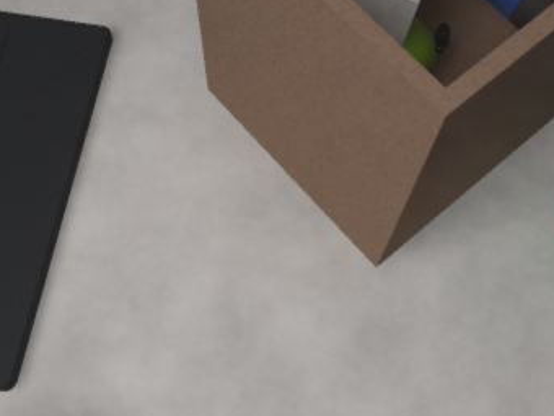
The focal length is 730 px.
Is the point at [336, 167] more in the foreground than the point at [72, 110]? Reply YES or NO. YES
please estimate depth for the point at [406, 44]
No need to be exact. around 542 mm
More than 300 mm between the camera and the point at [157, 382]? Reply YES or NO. YES
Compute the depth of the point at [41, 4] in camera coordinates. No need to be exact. around 628 mm
